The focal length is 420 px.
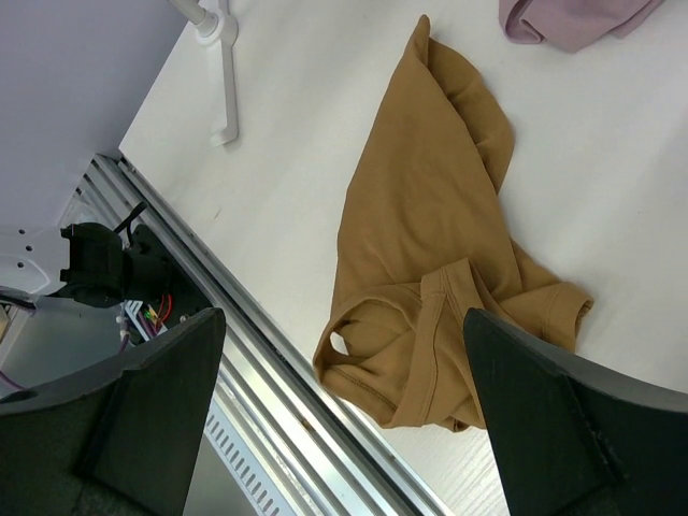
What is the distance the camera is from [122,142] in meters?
0.697

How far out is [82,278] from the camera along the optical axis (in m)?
0.445

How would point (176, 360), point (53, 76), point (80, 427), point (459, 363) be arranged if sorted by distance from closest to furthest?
point (80, 427)
point (176, 360)
point (459, 363)
point (53, 76)

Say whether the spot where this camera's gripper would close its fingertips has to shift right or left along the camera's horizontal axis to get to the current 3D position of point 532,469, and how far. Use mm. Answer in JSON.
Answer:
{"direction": "right", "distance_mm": 44}

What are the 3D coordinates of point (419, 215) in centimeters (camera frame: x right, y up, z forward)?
(6.5, 4.3, 38.5)

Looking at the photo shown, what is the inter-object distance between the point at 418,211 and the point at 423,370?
14.3 centimetres

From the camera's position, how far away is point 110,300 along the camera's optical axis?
49.4 centimetres

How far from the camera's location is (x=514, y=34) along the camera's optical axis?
0.392 metres

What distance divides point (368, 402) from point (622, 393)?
1.046ft

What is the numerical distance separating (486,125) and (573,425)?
0.354 meters

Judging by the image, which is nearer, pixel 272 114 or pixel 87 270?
pixel 87 270

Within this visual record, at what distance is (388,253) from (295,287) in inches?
5.31

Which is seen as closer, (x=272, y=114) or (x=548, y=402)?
(x=548, y=402)

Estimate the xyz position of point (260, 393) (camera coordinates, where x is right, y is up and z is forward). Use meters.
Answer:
(-0.099, -0.149, 0.476)

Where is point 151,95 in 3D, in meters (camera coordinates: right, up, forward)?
(-0.320, 0.272, 0.677)

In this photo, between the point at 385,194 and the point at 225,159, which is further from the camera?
the point at 225,159

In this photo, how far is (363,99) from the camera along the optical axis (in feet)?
1.542

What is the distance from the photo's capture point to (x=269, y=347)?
0.486 metres

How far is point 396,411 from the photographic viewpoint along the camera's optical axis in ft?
1.148

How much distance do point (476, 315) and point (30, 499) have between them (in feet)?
0.388

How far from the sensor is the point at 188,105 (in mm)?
623

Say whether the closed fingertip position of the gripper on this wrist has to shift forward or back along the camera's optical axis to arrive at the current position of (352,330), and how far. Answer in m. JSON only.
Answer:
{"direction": "forward", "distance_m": 0.247}

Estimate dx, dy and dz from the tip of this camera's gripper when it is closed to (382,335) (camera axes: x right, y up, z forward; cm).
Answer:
(3.2, -4.6, 23.0)

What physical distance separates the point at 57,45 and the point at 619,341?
781mm

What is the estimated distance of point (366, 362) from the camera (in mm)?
376

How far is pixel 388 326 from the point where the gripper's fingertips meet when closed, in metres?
0.231

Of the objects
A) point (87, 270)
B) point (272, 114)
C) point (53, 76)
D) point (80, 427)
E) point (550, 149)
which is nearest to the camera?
point (80, 427)
